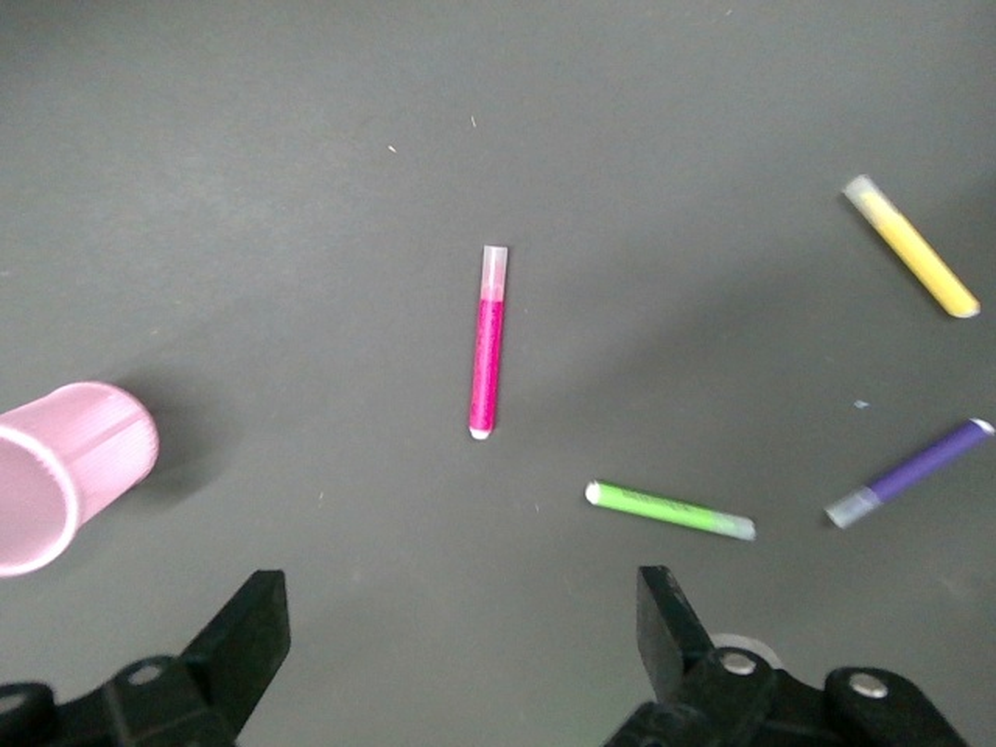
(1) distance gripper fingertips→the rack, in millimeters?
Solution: not found
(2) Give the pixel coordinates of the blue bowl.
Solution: not in view
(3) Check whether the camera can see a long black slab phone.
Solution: no
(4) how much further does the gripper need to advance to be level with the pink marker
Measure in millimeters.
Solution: 258 mm
